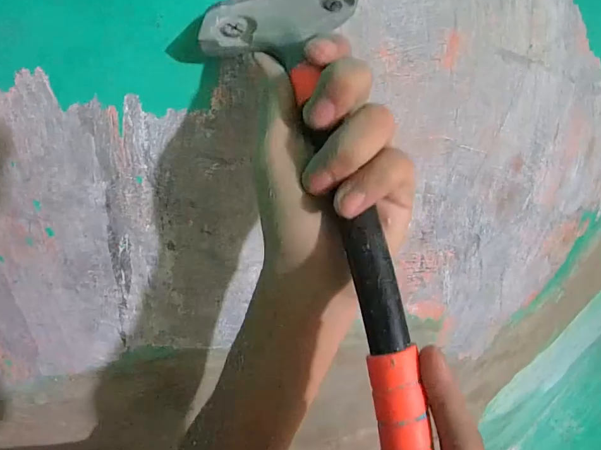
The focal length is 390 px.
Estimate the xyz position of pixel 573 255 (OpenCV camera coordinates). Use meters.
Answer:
(0.545, 0.051, 0.624)

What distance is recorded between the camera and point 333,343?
21.2cm

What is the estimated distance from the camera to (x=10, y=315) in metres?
0.232

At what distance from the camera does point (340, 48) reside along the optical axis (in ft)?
0.576

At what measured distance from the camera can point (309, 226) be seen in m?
0.175

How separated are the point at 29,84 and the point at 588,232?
84.8 centimetres

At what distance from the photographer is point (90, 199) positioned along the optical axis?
0.221 metres

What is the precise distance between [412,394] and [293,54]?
0.166m

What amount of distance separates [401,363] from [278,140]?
0.111 m

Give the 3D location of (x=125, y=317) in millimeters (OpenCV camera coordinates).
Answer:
(-137, 74, 281)

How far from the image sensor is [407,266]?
1.278ft

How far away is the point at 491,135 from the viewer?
34.8 centimetres

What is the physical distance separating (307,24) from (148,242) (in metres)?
0.177

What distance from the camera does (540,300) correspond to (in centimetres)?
64.2

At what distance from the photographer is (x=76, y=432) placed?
0.324m

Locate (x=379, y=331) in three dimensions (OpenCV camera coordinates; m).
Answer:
(0.035, 0.045, 0.161)
